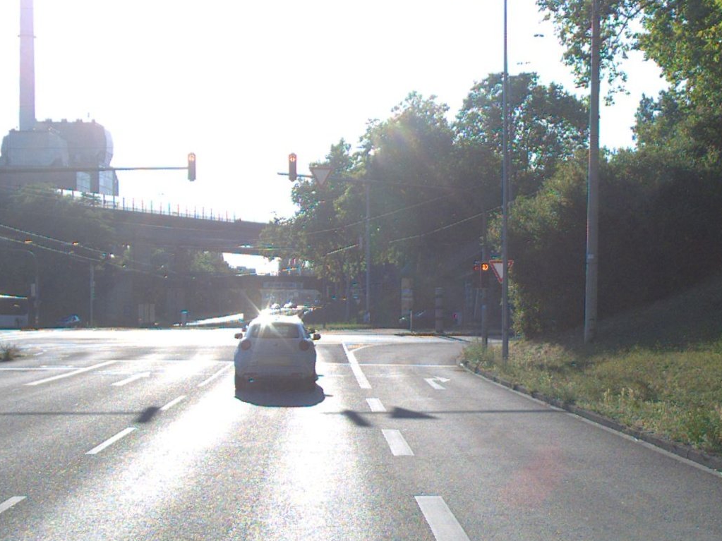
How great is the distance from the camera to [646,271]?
121 feet

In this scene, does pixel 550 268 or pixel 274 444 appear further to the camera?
pixel 550 268

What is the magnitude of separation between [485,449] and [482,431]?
2.09 m

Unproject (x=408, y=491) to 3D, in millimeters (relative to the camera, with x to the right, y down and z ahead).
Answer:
(429, 1909, 10271)

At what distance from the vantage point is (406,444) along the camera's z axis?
14061 mm

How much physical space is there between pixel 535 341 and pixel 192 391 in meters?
19.2

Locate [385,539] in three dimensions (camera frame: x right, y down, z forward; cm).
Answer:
(17, 181, 796)

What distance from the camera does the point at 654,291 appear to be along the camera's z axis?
120 feet

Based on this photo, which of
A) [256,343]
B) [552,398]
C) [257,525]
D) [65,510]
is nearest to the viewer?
[257,525]

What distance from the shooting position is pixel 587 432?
15.8 metres

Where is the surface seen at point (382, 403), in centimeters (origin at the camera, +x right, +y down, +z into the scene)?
(39, 229, 2062)

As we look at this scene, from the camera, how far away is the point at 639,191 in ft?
127

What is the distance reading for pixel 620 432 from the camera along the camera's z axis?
15729 millimetres

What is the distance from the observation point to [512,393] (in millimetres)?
23353

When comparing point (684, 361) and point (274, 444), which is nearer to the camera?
point (274, 444)

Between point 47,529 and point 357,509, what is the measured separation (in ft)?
8.04

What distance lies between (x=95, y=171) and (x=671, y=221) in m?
18.2

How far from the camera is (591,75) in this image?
1314 inches

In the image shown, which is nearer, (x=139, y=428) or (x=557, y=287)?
(x=139, y=428)

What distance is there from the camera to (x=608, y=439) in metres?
14.8

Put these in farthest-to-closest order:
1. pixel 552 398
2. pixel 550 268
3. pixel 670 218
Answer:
pixel 550 268, pixel 670 218, pixel 552 398

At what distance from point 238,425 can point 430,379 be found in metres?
12.4

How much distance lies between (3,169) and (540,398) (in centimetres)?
1968
